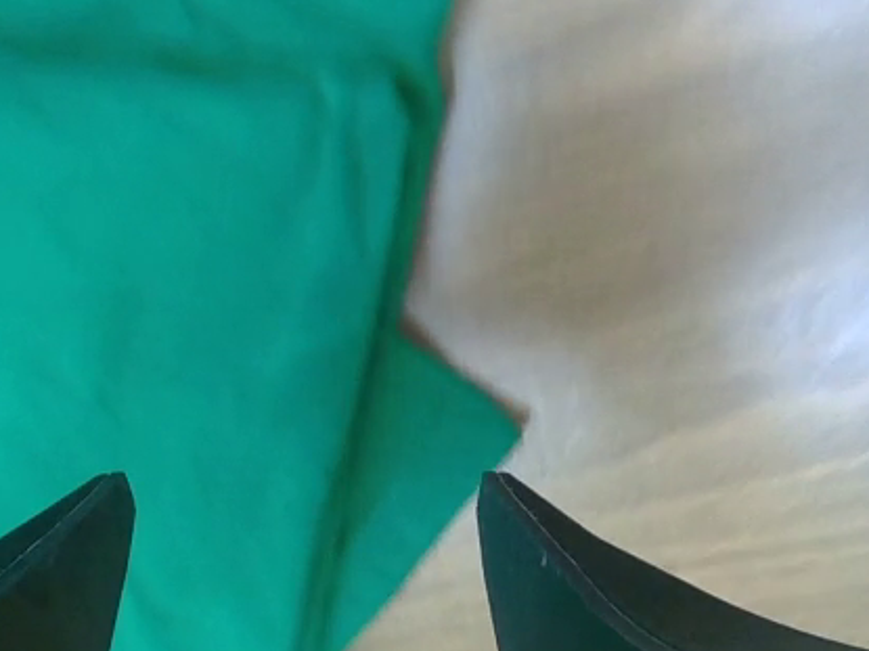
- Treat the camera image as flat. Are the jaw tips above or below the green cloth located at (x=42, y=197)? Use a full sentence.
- The jaw tips appear below the green cloth located at (x=42, y=197) in the camera image.
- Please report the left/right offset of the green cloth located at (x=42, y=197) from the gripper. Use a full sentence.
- The sideways correction needed to align the end effector with the green cloth is 0.058 m to the left.
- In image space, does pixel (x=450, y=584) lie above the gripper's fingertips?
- No.
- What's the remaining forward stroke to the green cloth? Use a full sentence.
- Only counting the approach direction, the green cloth is forward of the fingertip plane by 0.067 m.
